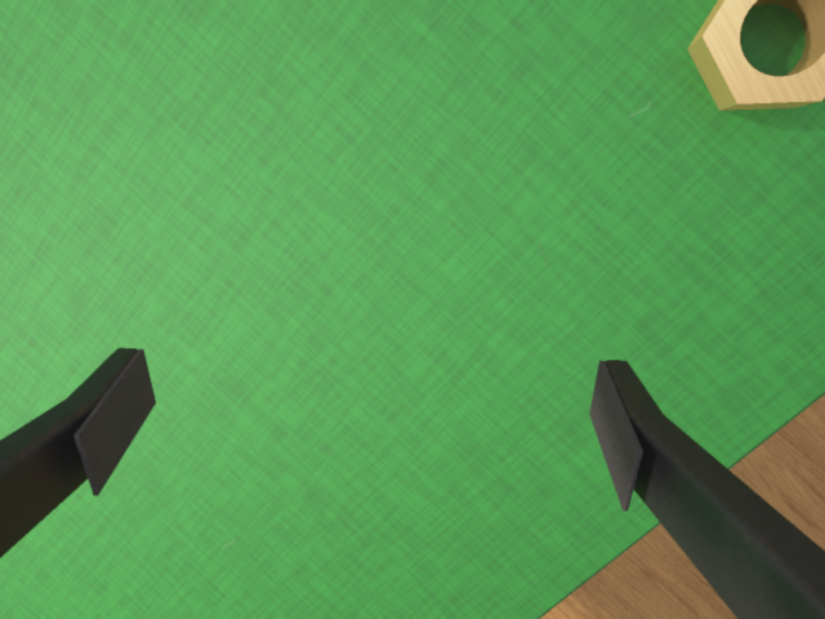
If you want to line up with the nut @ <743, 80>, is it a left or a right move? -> Should be right.
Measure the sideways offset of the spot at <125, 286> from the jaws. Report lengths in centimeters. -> Estimate: 11.6 centimeters to the left.
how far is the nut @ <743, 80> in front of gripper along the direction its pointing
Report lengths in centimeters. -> 9.5 centimeters ahead.
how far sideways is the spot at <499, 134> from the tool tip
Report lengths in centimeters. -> Roughly 3.5 centimeters to the right for the spot at <499, 134>.
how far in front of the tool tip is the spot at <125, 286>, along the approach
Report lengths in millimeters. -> 131 millimeters.
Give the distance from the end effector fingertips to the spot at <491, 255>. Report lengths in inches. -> Close to 4.6 inches.
